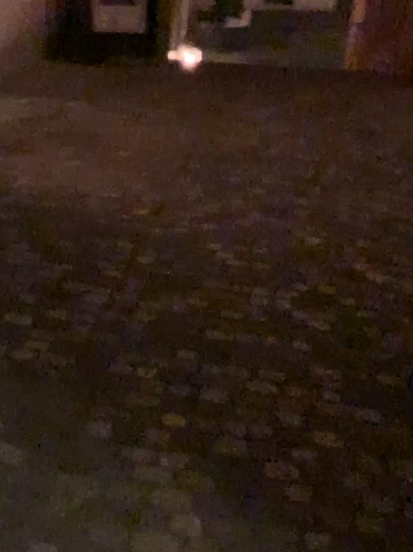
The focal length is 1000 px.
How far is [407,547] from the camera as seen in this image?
2.25 metres

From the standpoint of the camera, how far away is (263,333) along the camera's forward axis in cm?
344

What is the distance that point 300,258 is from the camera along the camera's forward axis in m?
4.25

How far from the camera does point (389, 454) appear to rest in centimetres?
267

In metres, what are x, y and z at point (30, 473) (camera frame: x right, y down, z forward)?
(-0.42, 0.47, 2.36)

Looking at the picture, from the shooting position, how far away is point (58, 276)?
145 inches

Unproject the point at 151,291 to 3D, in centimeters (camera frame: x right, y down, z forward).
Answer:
(-20, 6, 368)

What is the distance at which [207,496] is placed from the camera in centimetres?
237

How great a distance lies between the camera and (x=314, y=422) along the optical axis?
2.82m

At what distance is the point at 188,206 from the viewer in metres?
4.80

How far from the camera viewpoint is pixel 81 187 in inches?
193
